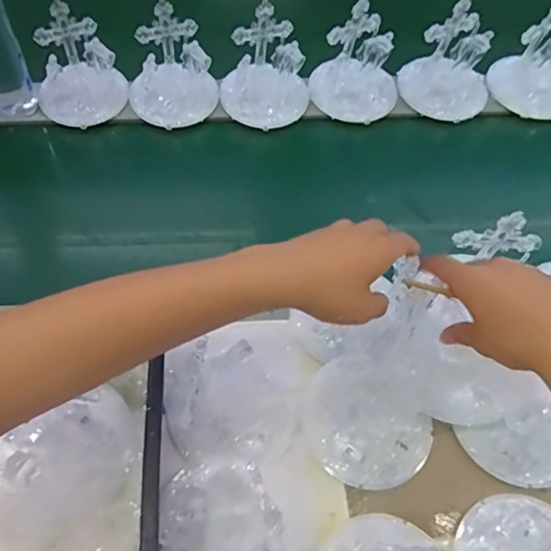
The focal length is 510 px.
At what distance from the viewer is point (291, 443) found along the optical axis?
51.1cm

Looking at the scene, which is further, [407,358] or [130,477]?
[407,358]

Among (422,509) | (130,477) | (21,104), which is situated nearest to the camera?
(130,477)

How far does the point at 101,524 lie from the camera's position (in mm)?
412

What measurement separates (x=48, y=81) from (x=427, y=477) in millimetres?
709

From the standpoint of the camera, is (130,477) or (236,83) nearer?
(130,477)

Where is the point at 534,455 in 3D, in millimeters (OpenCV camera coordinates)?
(248, 176, 522)

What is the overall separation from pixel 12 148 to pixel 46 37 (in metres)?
0.17

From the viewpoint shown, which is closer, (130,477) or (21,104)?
(130,477)

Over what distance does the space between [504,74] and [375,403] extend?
56.6 centimetres

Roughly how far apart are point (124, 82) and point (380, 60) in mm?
380

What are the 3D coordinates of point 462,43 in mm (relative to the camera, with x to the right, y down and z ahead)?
(266, -336, 779)

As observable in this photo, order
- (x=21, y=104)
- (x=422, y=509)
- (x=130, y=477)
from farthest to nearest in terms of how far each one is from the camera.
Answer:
(x=21, y=104)
(x=422, y=509)
(x=130, y=477)

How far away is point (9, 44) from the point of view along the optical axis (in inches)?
24.87

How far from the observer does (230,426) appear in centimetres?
49.5

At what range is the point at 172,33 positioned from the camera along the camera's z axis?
70.4 cm

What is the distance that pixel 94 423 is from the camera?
41.1cm

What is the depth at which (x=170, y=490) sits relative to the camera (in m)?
0.46

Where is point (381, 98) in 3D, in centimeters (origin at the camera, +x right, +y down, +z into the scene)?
(15.0, -25.8, 76.7)

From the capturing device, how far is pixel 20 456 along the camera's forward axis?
0.43m

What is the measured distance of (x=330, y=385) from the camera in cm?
53.0

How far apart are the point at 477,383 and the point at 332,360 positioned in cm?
13.8

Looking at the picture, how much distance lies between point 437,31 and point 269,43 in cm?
23.5
